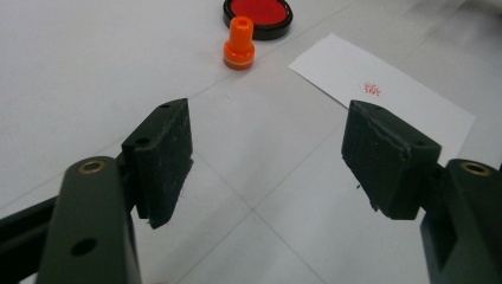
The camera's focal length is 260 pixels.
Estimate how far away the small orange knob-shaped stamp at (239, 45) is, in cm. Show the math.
Physical span ≈ 3.9 cm
Endpoints: (239, 17), (239, 69)
Span in pixels = 69 − 17 = 52 px
Depth = focal length × physical span ÷ span in pixels = 260 × 3.9 ÷ 52 = 19.5 cm
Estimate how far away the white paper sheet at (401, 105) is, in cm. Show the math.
Physical span ≈ 15.0 cm
Endpoints: (308, 50), (461, 142)
Span in pixels = √((461 − 308)² + (142 − 50)²) = 179 px
Depth = focal length × physical span ÷ span in pixels = 260 × 15.0 ÷ 179 = 21.8 cm
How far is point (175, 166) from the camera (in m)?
0.091
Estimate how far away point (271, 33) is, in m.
0.238
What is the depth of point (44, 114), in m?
0.168
